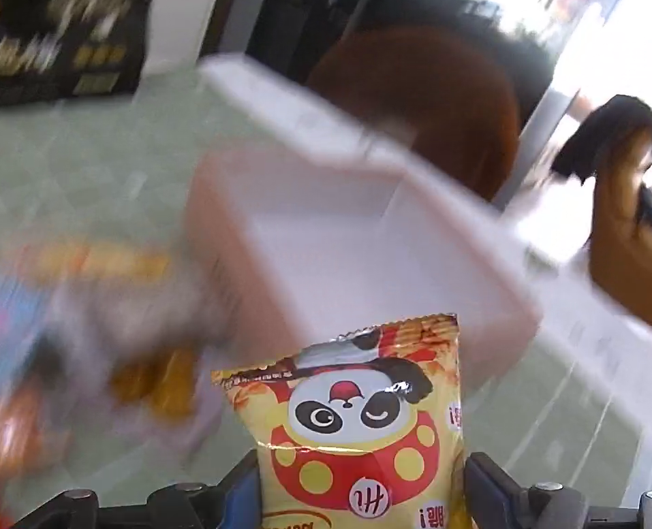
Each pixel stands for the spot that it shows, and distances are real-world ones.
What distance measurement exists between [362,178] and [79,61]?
1.085 feet

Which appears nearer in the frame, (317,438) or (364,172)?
(317,438)

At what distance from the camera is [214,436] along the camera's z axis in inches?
10.01

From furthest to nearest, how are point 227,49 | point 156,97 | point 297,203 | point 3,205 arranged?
1. point 227,49
2. point 156,97
3. point 297,203
4. point 3,205

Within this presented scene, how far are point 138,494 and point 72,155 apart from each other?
1.051 ft

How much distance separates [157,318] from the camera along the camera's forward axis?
0.258m

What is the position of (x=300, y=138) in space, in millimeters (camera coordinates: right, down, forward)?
(-32, -150, 592)

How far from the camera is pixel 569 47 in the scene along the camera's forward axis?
5.880ft

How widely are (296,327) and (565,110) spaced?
7.527 ft

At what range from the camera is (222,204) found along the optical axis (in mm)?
339

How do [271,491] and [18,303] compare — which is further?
[18,303]

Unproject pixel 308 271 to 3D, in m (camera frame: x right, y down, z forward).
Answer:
(-0.013, 0.005, 0.396)

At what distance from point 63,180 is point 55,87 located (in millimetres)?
163

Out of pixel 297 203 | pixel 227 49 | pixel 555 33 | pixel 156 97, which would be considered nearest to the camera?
pixel 297 203

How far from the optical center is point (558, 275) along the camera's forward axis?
529 mm

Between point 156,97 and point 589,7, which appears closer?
point 156,97

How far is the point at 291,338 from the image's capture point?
26.3cm

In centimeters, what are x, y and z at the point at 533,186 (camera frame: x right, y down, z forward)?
(143.0, -58.2, 333.4)

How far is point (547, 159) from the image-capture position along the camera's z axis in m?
2.328

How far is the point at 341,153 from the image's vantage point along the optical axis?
59.7cm

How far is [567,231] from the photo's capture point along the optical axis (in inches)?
115.80

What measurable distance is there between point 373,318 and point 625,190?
1.829m

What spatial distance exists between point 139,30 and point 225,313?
1.228ft
